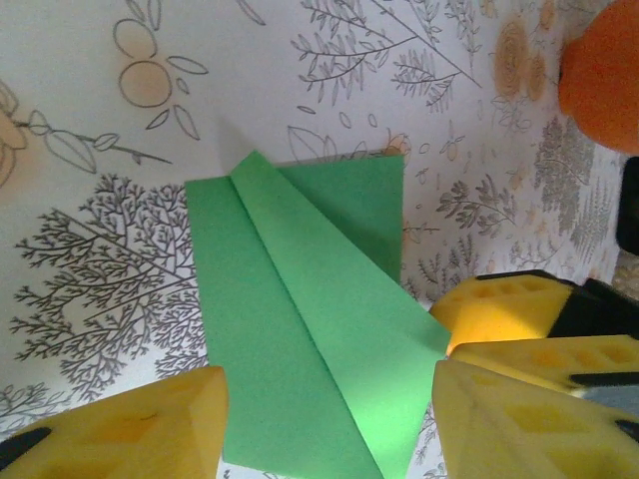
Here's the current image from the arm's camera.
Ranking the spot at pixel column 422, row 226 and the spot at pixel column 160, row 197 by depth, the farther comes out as the spot at pixel column 422, row 226.
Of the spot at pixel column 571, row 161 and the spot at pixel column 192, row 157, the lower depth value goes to the spot at pixel column 192, row 157.
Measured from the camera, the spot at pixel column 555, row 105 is 28.6 cm away.
